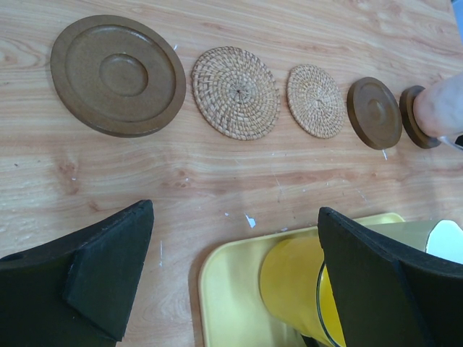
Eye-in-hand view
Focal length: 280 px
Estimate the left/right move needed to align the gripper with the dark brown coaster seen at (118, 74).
Left by 10.5 centimeters
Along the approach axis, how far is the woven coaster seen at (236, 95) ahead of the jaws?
17.7 centimeters
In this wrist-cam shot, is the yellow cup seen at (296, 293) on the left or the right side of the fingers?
Right
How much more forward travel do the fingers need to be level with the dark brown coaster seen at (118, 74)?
14.0 centimeters
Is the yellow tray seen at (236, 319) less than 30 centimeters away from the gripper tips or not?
Yes
